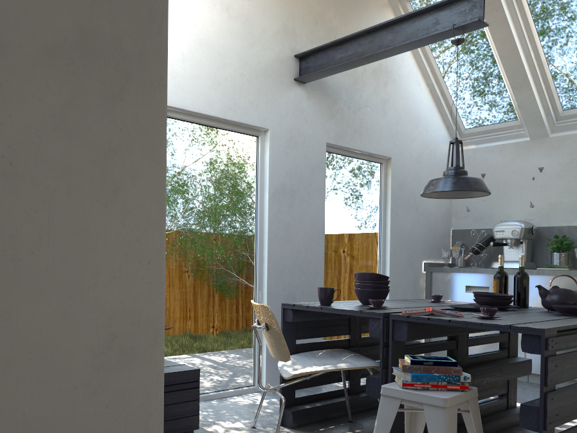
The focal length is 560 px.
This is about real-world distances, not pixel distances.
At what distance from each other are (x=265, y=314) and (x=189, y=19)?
7.42 ft

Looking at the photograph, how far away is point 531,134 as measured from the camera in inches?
239

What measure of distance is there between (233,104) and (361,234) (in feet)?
6.29

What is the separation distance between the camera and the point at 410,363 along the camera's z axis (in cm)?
256

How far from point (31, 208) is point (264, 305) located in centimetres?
180

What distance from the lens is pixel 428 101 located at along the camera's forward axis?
6.35 meters

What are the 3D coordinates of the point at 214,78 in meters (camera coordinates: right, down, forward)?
(-0.54, -1.02, 4.26)

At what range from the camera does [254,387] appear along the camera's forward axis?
4.45 meters

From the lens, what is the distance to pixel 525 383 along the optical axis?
532 centimetres

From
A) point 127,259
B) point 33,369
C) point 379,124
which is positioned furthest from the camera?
point 379,124

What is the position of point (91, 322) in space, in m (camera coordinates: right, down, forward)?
(-0.57, 0.31, 1.56)

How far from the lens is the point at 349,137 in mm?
5365

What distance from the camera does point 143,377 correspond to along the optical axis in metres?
1.67

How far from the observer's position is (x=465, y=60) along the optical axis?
606cm

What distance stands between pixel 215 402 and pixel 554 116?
14.2 feet

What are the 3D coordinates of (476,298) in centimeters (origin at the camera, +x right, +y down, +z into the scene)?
(116, 52, 364)

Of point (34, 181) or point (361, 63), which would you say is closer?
point (34, 181)

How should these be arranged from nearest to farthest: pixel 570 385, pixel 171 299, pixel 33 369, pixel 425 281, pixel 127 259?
pixel 33 369 < pixel 127 259 < pixel 570 385 < pixel 171 299 < pixel 425 281

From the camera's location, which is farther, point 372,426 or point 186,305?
point 186,305

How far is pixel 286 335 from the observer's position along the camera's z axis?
3589mm

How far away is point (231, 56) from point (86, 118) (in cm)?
294

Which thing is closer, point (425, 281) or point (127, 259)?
point (127, 259)

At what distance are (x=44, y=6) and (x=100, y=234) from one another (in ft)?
2.08
